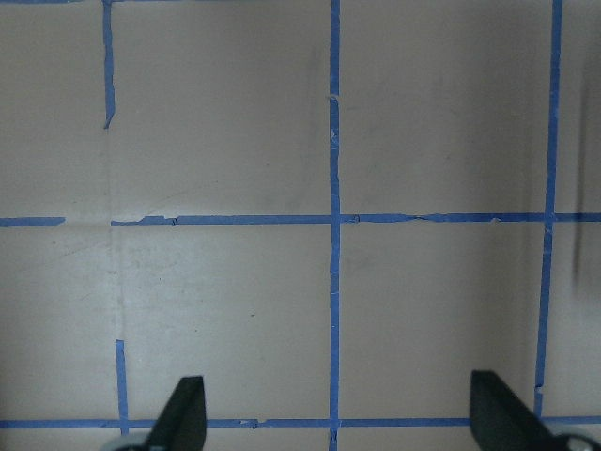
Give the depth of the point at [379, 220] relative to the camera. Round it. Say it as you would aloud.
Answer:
forty-nine centimetres
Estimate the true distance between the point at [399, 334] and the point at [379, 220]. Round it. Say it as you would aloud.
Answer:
thirteen centimetres
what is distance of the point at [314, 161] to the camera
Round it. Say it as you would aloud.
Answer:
forty-eight centimetres
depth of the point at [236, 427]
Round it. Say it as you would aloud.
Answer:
fifty-one centimetres
